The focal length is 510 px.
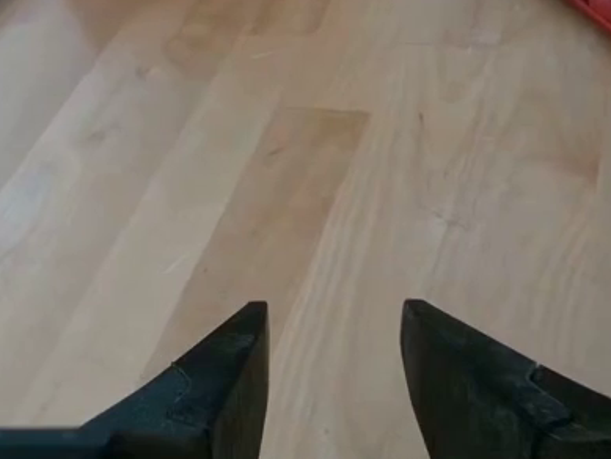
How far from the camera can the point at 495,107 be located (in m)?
0.218

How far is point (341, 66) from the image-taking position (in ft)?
0.842

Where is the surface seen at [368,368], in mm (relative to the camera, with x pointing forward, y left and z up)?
(170, -21, -46)

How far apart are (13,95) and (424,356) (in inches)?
13.14

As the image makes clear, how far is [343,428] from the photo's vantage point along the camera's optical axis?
16.1cm

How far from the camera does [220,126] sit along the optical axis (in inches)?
10.04

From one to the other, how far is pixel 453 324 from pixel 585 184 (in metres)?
0.124

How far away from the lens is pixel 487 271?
0.584 ft

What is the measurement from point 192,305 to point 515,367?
0.485 feet

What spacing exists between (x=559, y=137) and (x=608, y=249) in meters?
0.052

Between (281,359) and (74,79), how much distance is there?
23.8 centimetres

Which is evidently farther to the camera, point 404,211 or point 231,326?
point 404,211

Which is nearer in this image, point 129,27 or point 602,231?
point 602,231

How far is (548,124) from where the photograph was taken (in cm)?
20.6

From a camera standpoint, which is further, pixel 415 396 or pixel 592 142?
pixel 592 142

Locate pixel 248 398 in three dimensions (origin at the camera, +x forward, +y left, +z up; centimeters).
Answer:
(8.1, 0.9, -2.7)

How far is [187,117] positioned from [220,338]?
203 millimetres

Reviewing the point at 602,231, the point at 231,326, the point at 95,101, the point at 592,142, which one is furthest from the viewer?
the point at 95,101

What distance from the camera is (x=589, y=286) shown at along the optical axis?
16.6 cm

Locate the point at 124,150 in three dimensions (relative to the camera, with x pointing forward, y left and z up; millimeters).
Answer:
(265, 95, 42)

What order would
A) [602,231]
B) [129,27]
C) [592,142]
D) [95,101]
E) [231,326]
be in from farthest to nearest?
[129,27]
[95,101]
[592,142]
[602,231]
[231,326]

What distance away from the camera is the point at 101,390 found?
19.0 centimetres

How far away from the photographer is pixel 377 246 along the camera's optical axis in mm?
195
